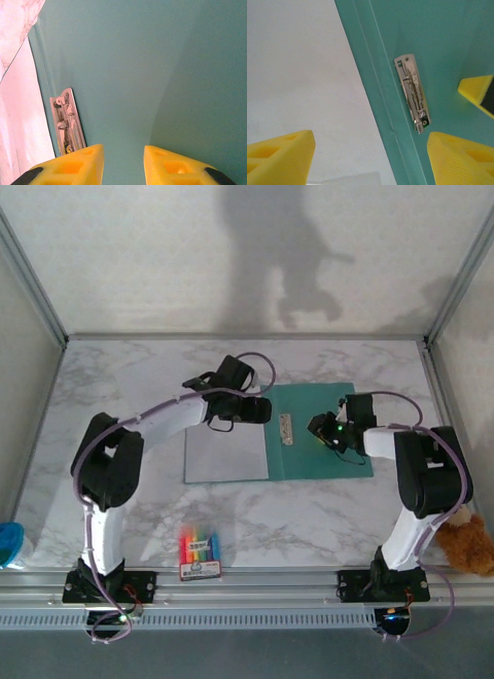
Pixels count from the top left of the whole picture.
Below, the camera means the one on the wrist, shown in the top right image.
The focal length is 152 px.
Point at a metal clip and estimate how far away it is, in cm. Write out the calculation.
Location: (413, 92)
Endpoints: (402, 55), (425, 127)
Size in the image = sqrt((425 - 402)^2 + (127 - 55)^2) = 76 px
True size ≈ 10.0 cm
Depth = focal length * true size / size in the image = 152 * 10.0 / 76 = 20.0 cm
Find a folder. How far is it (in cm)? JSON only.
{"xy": [440, 34], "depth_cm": 21.4}
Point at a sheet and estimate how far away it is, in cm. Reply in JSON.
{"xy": [297, 77], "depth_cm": 15.5}
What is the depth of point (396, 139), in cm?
19.0
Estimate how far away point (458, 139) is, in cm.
8.0
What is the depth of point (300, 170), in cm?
7.8
